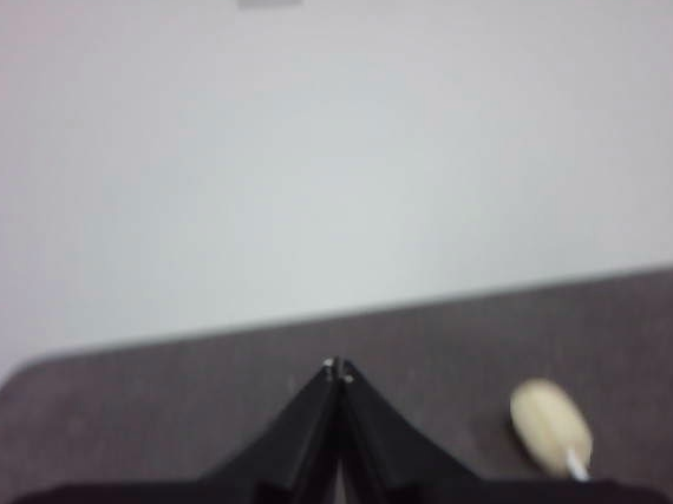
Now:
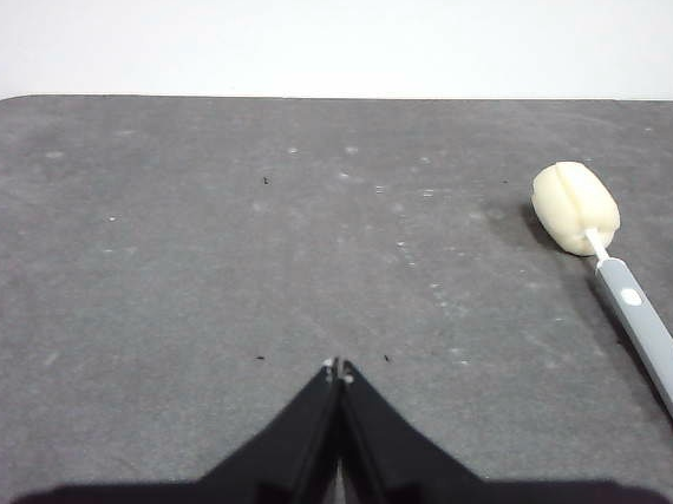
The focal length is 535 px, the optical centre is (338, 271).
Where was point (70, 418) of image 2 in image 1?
out of view
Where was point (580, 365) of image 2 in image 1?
out of view
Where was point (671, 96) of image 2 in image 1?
[620, 267]
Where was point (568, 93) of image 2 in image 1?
[528, 280]
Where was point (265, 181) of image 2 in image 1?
hidden
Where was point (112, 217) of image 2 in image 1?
hidden
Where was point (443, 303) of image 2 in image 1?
out of view
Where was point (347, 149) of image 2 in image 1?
hidden
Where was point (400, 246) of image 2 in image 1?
hidden
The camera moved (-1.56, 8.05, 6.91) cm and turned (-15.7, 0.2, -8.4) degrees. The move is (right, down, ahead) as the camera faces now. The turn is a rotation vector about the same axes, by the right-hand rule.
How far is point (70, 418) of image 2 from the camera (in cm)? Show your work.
Match in image 1: out of view, so can't triangulate
Depth ≈ 26.5 cm
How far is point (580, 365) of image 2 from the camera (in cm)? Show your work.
Match in image 1: out of view, so can't triangulate
Depth ≈ 31.3 cm
